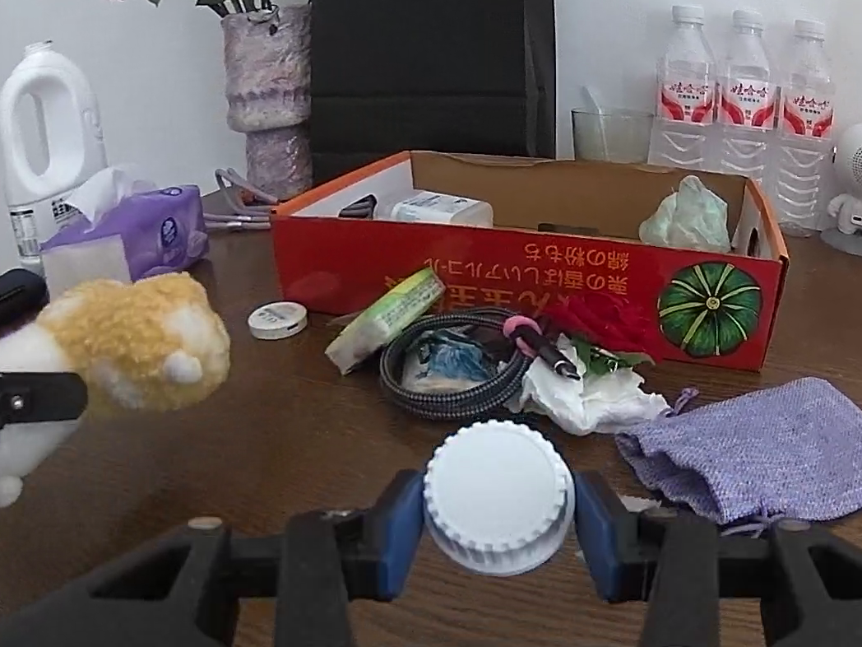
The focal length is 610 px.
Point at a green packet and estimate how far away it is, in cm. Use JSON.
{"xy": [387, 314], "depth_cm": 32.0}
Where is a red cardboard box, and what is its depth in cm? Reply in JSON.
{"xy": [498, 273], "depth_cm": 34.9}
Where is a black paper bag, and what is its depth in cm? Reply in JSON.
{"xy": [428, 34], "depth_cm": 54.8}
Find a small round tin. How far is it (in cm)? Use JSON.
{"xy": [278, 318], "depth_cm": 38.8}
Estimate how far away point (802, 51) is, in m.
0.504
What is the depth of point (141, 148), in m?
0.864
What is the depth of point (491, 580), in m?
0.209
